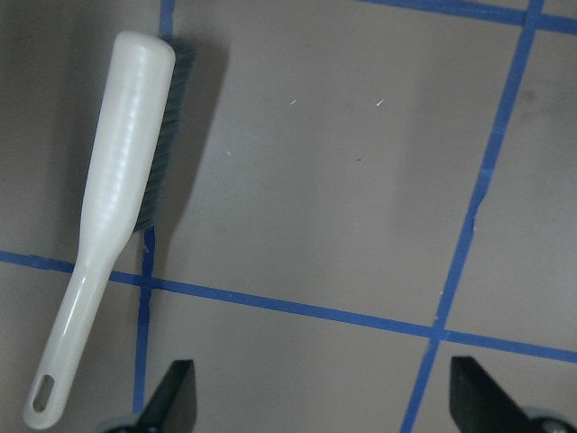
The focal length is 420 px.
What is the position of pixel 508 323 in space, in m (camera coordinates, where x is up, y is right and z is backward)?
(-0.086, 0.176, -0.338)

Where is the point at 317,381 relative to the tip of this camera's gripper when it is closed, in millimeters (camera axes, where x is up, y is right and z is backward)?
(-86, 12, -206)

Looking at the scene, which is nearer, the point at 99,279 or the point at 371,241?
the point at 99,279

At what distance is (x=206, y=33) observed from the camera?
295 mm

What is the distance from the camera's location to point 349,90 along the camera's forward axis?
0.299 meters

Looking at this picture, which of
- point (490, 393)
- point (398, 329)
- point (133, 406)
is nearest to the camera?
point (490, 393)

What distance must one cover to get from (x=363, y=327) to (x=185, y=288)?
15.2cm

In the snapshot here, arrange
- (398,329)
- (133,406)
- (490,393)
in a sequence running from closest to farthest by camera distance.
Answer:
(490,393)
(398,329)
(133,406)

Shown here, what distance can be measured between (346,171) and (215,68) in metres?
0.122

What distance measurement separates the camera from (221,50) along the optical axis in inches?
11.71

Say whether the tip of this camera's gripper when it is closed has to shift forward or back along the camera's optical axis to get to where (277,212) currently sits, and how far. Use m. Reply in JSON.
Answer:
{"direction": "forward", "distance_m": 0.167}

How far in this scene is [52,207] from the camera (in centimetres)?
33.9

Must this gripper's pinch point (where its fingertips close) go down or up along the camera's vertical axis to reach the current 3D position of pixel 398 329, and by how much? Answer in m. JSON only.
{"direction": "down", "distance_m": 0.036}

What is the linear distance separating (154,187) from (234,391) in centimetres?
19.3

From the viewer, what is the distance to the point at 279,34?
0.958 ft

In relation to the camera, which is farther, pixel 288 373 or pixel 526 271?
pixel 288 373

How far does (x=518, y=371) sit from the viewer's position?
0.349 metres

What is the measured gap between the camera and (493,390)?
11.9 centimetres

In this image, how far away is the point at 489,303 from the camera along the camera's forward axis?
33.5 cm

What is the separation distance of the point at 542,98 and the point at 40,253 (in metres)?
0.407

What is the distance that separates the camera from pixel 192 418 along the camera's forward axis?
0.141 m

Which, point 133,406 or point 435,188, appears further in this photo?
point 133,406

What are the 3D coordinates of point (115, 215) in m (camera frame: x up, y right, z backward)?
(0.001, -0.115, -0.277)

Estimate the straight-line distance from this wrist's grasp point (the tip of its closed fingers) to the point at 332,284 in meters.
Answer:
0.181

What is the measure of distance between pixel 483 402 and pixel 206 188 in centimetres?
25.0

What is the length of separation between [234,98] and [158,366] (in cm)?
24.2

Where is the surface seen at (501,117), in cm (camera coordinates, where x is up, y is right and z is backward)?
(7.0, 14.9, -29.6)
